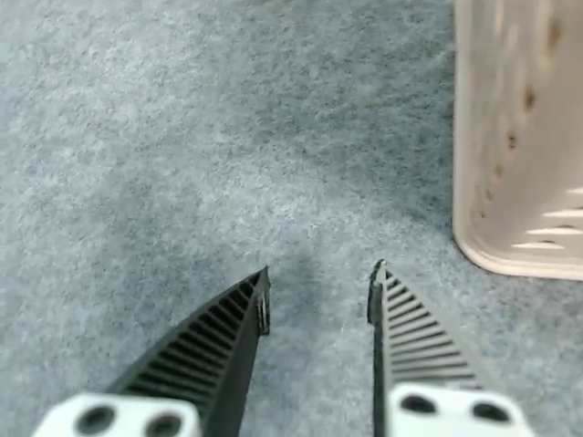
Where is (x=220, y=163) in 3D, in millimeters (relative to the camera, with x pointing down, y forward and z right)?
(-26, 198, -34)

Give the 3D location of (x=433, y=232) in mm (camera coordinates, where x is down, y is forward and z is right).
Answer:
(5, 161, 55)

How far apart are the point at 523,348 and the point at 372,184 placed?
8.0 cm

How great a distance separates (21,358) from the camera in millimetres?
192

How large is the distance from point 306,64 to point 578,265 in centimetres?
14.3

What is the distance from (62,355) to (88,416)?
0.441 ft

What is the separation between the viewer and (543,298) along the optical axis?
0.142m

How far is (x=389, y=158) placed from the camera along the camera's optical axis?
17.5cm

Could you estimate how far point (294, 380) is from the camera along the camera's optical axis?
0.505 ft

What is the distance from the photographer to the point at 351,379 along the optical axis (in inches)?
5.87

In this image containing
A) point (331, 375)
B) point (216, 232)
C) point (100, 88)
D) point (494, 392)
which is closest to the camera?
point (494, 392)

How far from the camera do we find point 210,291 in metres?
0.177

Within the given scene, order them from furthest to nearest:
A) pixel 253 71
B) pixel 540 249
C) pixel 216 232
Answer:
1. pixel 253 71
2. pixel 216 232
3. pixel 540 249

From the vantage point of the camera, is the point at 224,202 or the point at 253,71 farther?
the point at 253,71

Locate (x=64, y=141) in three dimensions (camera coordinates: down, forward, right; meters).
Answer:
(-0.043, 0.231, -0.127)

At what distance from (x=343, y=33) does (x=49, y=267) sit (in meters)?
0.186

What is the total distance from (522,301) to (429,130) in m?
0.076

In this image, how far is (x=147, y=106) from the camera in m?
0.223

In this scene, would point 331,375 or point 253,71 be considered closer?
point 331,375

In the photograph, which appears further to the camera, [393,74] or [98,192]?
[98,192]

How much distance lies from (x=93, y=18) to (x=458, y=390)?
28.9cm

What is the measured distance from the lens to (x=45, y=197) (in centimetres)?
22.1

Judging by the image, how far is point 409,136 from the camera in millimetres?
176
